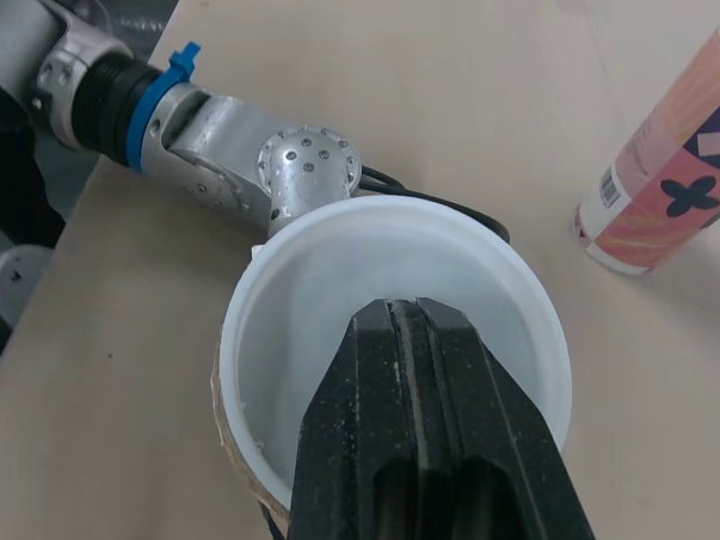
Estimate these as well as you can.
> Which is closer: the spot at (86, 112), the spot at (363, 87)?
the spot at (86, 112)
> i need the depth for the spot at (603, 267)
29.7 cm
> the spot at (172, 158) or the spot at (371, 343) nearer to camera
the spot at (371, 343)
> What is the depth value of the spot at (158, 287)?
25.3 cm
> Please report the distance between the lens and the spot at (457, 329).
7.4 cm
